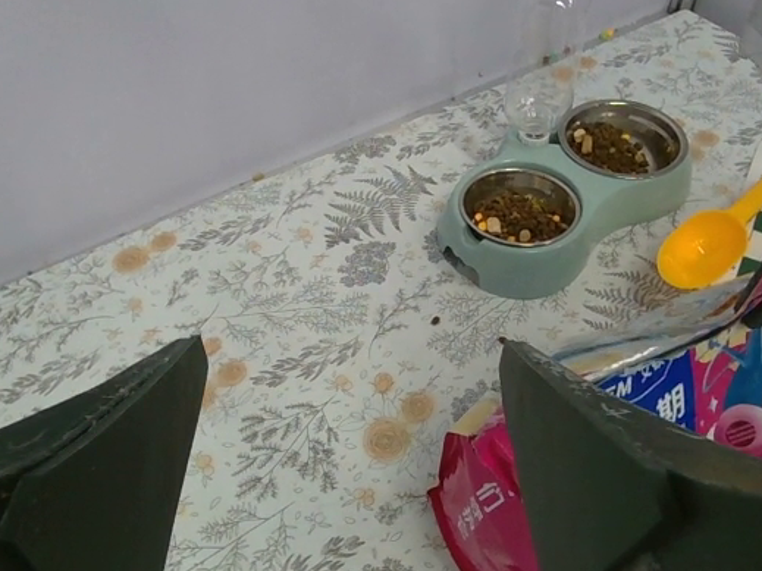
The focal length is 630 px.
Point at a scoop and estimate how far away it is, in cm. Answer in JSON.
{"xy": [704, 247], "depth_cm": 60.0}
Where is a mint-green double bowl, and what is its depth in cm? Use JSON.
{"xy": [608, 201], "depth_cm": 63.5}
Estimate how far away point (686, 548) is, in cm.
6.7
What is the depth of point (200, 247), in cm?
70.4
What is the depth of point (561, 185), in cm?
65.1
